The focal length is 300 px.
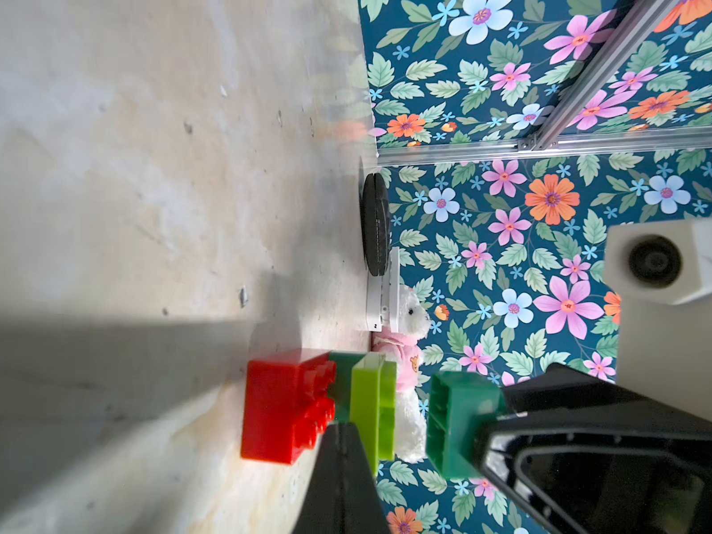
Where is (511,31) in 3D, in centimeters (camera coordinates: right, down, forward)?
(25.2, -36.0, 49.7)

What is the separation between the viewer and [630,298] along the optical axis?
0.150 m

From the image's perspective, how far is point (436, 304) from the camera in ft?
2.639

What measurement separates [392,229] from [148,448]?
2.619ft

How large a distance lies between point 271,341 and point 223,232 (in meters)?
0.054

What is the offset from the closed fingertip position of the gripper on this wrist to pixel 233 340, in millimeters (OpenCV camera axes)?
(-39, -27, 6)

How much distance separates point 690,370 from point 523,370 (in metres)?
0.713

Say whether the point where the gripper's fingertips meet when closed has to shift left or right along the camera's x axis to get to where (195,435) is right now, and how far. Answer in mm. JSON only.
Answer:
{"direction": "left", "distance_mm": 42}

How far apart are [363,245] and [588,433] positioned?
0.366m

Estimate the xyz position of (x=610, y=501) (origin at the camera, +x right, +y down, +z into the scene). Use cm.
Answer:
(9.7, 8.4, 11.7)

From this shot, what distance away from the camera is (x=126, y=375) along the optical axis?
0.061m

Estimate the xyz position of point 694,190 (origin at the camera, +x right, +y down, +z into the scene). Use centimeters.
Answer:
(83.0, -17.6, 76.5)

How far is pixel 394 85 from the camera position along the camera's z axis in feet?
1.961

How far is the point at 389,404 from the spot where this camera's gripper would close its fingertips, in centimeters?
4.0

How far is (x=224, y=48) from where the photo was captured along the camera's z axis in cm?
9.6

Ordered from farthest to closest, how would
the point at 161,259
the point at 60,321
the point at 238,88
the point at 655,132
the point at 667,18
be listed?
the point at 655,132 > the point at 667,18 > the point at 238,88 > the point at 161,259 > the point at 60,321

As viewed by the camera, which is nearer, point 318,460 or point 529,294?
point 318,460

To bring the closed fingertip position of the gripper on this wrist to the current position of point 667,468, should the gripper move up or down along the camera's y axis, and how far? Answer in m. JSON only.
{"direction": "down", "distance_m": 0.018}

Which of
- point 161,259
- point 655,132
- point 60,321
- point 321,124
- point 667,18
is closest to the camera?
point 60,321

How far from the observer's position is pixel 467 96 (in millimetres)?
641

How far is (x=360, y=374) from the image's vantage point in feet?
0.387

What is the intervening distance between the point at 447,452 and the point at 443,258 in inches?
29.22

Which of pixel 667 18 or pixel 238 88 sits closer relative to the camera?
pixel 238 88

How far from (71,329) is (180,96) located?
58mm

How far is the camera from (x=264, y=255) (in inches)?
4.80

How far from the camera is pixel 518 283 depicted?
0.788 m

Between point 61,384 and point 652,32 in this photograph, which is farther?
point 652,32
